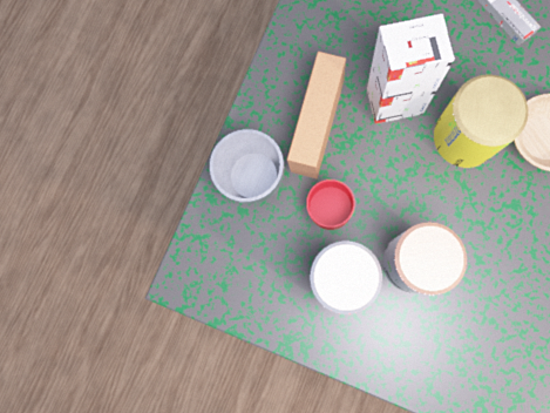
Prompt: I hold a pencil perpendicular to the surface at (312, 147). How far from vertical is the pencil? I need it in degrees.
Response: 0

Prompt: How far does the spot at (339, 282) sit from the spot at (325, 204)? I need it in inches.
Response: 5.8

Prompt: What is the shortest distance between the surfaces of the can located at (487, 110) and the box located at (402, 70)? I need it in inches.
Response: 0.8

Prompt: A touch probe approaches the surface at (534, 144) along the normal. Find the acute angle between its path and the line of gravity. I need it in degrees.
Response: 1

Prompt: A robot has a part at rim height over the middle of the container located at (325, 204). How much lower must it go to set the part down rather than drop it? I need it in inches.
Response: 1.4

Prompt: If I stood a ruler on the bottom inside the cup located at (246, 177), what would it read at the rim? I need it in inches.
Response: 2.3

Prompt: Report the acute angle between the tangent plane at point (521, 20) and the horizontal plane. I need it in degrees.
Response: 0

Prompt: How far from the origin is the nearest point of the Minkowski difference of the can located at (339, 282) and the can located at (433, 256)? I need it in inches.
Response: 0.5

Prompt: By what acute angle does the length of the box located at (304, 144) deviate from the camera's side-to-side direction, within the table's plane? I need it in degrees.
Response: 74

